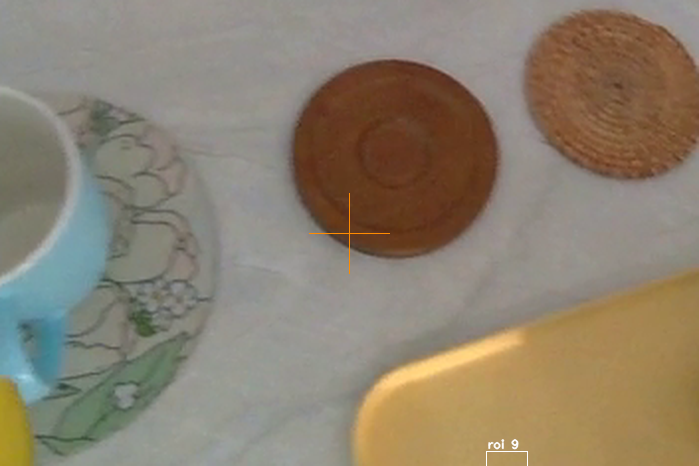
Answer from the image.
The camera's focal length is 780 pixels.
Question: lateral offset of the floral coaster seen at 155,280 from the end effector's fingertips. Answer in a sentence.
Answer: It comes to 124 millimetres left.

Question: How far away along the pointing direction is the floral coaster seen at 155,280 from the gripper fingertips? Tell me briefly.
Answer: About 237 millimetres, forward only.

